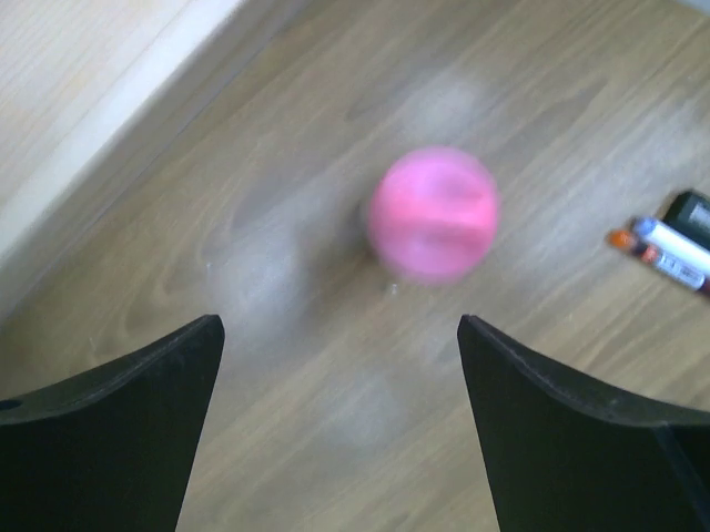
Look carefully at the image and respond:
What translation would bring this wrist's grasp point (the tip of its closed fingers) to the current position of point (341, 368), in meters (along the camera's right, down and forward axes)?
(-0.004, 0.043, 0.125)

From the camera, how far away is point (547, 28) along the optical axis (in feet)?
0.813

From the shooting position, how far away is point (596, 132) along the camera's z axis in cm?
25.5

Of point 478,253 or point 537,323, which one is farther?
point 537,323

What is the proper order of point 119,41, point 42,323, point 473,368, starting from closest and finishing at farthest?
1. point 473,368
2. point 119,41
3. point 42,323

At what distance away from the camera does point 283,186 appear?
0.261m

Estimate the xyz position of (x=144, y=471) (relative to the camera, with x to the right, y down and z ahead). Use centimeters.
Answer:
(-4.8, 4.5, 9.6)

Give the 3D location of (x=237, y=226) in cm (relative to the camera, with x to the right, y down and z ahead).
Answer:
(-7.3, -2.7, 26.4)

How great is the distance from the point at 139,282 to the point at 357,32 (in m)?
0.200

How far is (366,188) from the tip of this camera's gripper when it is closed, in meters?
0.131

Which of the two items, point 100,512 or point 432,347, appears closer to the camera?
point 100,512

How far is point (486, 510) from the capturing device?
0.285m

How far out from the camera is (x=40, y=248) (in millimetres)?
232

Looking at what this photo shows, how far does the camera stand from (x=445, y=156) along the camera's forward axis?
0.845ft

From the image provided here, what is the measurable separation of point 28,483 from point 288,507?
10.11 inches

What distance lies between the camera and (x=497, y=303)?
10.54 inches

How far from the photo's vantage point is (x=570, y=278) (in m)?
0.265

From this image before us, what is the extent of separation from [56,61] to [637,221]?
13.95 inches

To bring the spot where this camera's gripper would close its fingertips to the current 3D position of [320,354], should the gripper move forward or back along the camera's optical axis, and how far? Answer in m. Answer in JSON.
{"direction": "forward", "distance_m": 0.124}

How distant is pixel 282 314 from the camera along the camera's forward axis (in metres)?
0.271

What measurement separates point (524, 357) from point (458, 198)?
53 mm

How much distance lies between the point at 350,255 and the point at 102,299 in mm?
158

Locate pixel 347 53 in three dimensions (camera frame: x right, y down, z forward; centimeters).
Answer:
(-0.6, -12.7, 25.1)

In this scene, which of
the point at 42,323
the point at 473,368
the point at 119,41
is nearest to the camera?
the point at 473,368

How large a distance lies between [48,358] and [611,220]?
364 mm

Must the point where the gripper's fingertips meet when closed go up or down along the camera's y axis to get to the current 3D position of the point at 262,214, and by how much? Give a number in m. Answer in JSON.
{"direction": "up", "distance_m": 0.053}

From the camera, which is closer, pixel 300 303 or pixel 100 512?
pixel 100 512
